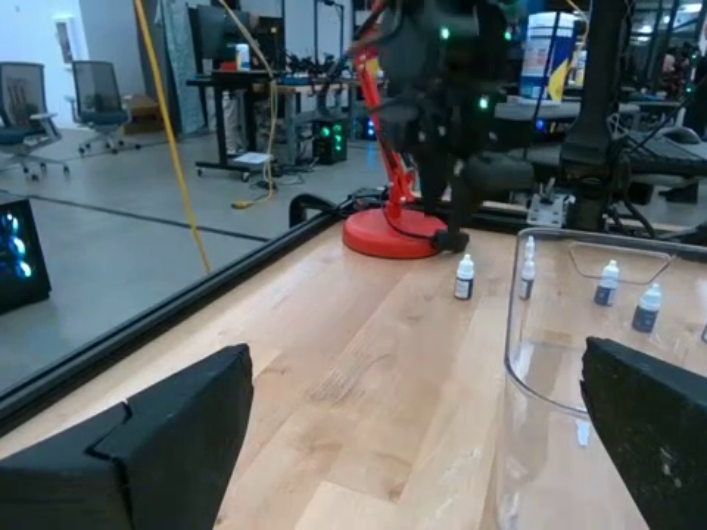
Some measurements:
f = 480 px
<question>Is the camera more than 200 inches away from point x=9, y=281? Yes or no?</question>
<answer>no</answer>
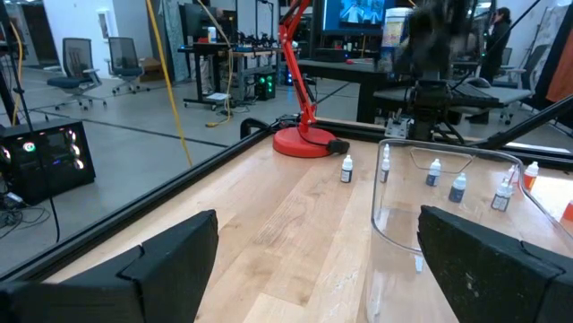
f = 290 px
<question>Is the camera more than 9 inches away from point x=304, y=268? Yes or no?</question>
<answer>yes</answer>
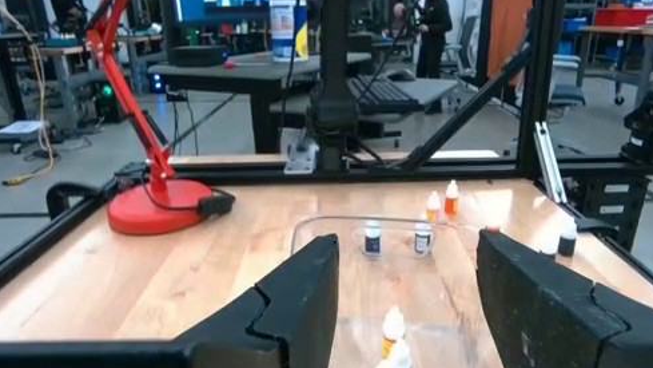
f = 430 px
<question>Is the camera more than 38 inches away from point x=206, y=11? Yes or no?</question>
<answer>yes</answer>
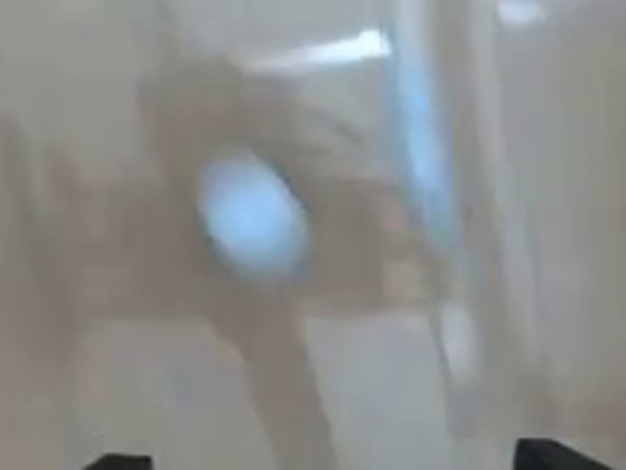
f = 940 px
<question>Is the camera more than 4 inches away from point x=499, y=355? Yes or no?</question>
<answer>yes</answer>
